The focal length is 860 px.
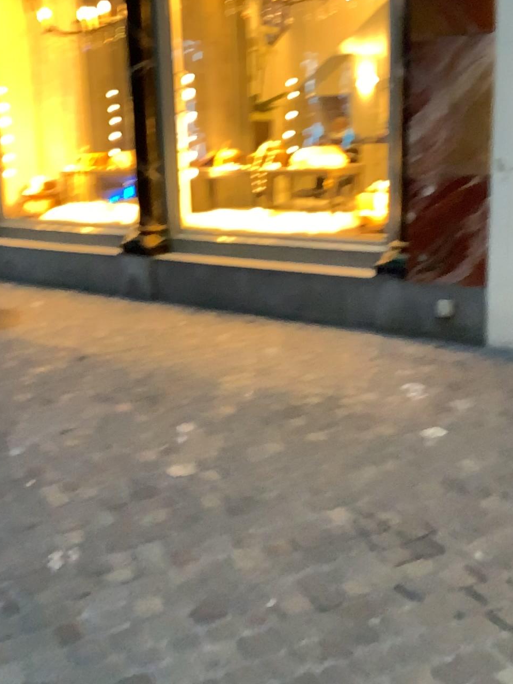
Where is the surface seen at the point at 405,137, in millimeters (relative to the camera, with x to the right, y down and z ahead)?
(845, -1156, 4823)

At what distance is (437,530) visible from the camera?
264 cm

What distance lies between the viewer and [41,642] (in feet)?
7.15

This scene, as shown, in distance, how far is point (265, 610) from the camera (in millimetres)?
2263

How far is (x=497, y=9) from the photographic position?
4.15m

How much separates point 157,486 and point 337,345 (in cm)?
183

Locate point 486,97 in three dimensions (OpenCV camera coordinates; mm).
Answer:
(1157, -1232, 4297)

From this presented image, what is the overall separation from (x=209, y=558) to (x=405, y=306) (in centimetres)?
269

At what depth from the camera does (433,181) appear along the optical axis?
4.63m

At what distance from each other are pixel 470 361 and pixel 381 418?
93cm

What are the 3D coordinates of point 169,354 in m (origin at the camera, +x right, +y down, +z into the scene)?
(-0.47, 0.06, 4.60)

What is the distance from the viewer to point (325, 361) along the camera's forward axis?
4.35 m

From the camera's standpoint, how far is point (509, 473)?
300 cm

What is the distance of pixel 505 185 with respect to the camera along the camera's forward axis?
4336mm

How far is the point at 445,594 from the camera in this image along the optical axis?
7.58 feet
